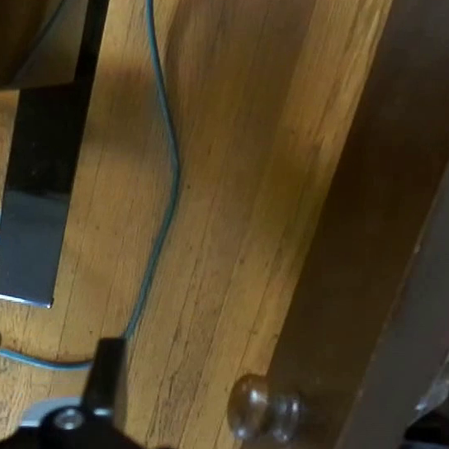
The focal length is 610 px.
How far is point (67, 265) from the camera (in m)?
0.834
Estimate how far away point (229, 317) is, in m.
0.869
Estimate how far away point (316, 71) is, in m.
0.759
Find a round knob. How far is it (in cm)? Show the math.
Pixel: (264, 411)
Edges: (262, 434), (267, 382)
Size in the image = √((267 - 262)² + (434 - 382)²) = 52 px
Real size ≈ 2.1 cm
Distance from the camera = focal length × real size / size in the image = 610 × 2.1 / 52 = 24.6 cm
